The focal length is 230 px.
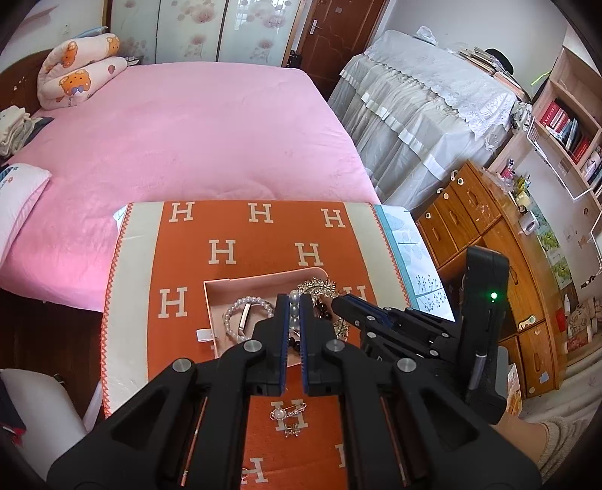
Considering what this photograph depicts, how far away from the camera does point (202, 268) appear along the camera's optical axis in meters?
0.34

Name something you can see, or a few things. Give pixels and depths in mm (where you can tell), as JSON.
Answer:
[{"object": "small gold earring", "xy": [292, 430], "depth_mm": 231}, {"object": "pearl bracelet", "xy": [243, 312]}, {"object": "pink bed", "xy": [188, 132], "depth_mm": 722}, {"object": "pink jewelry box", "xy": [263, 281], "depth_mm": 317}, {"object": "pearl brooch", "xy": [280, 414], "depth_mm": 237}]

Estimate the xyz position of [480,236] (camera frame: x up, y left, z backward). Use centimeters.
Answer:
(0.1, -86.4, -83.1)

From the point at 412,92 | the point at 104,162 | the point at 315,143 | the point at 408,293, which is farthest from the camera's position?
the point at 412,92

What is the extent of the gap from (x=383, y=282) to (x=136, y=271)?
428 millimetres

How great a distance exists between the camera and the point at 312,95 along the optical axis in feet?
3.90

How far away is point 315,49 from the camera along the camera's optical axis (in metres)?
2.31

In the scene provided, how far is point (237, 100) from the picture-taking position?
3.100ft

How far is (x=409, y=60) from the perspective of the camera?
1177 mm

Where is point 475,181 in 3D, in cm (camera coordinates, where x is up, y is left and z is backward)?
(26.4, -85.3, -83.2)

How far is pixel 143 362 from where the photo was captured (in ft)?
0.76

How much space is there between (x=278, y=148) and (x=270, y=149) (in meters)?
0.03

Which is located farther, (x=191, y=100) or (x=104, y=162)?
(x=191, y=100)

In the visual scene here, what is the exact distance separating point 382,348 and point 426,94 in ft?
4.92

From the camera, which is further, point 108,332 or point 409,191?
point 409,191

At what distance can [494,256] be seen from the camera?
9.1 centimetres

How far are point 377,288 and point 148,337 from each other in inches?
15.15

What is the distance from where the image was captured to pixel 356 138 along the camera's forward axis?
1606mm
